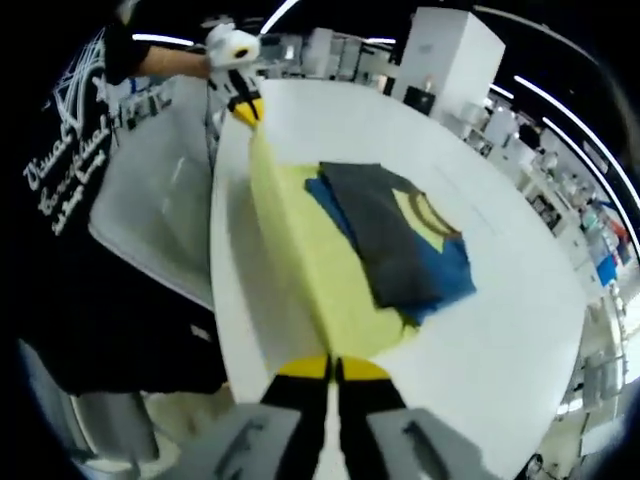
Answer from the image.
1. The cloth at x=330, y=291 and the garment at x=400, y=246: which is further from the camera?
the garment
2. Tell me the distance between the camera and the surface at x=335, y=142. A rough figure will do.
488 millimetres
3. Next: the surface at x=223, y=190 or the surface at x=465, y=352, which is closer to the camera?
the surface at x=465, y=352
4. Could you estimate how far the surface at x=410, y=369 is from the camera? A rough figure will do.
202 millimetres
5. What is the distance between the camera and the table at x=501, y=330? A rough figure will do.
244 millimetres
